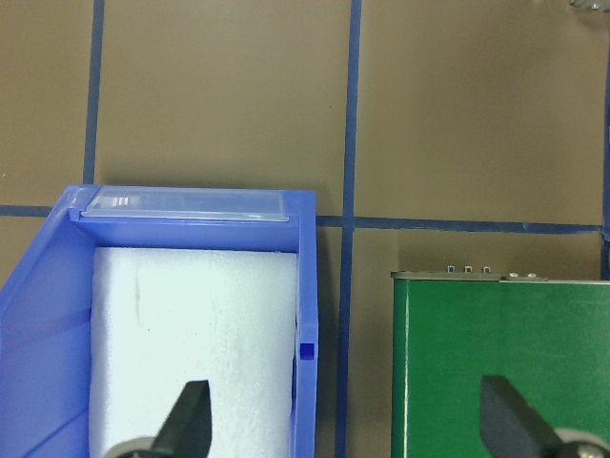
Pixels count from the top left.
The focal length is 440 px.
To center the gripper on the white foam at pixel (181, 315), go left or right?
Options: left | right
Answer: left
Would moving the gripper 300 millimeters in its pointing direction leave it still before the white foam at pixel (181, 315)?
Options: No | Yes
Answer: No
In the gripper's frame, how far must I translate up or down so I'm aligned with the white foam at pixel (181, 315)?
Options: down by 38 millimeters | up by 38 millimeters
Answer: down by 38 millimeters
